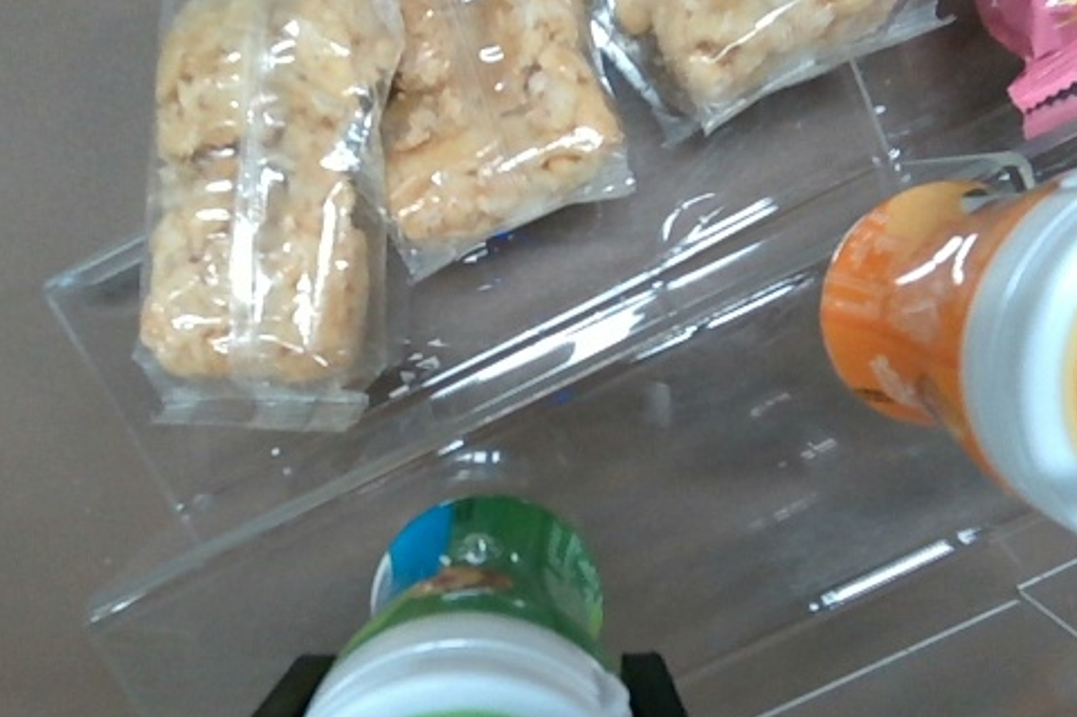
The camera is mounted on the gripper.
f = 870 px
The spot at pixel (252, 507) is 0.0 cm above the tabletop.
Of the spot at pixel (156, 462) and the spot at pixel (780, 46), the spot at pixel (156, 462) is lower.
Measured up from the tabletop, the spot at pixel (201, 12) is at 4.1 cm.
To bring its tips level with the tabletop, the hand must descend 13.1 cm.
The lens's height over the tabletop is 27.5 cm.
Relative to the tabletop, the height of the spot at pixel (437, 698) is 17.1 cm.
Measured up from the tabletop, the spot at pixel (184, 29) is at 4.1 cm.
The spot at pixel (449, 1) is 3.9 cm above the tabletop.
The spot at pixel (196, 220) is 5.2 cm above the tabletop.
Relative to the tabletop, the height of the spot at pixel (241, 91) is 5.3 cm.
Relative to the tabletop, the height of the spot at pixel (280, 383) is 5.8 cm.
